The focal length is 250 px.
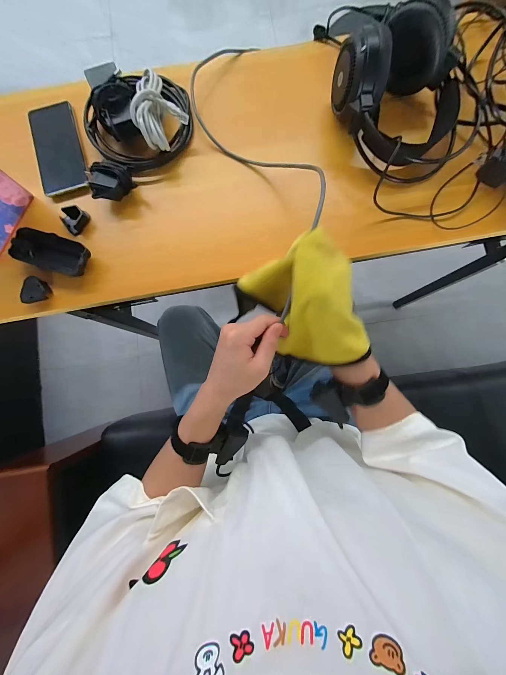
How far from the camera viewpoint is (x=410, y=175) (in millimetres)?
408

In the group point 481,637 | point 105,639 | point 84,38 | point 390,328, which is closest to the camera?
point 481,637

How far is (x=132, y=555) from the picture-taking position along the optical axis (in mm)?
252

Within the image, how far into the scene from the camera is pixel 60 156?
1.338ft

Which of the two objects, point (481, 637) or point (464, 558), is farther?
point (464, 558)

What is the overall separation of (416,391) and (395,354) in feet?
1.680

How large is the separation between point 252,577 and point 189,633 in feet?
0.167

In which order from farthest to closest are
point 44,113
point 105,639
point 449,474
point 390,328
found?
point 390,328 > point 44,113 > point 449,474 > point 105,639

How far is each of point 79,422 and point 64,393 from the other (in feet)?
0.436

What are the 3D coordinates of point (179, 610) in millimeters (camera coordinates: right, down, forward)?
(-53, 196, 180)

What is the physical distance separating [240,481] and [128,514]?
14.3 cm

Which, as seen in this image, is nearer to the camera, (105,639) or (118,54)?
(105,639)

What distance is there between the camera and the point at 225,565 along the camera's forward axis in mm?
206

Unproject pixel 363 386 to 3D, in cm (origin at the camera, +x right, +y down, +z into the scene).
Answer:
(14.4, 6.4, 32.8)

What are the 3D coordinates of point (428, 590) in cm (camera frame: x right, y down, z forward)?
(11.9, 17.2, 17.0)

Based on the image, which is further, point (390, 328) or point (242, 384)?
point (390, 328)

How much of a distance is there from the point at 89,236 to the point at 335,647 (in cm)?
53.3

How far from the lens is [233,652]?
0.154 metres

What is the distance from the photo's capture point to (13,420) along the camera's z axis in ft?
2.904

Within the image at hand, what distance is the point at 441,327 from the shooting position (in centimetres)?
107.1

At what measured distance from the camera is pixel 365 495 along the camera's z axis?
0.869 feet

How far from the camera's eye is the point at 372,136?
14.51 inches

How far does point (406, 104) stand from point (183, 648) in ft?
2.299
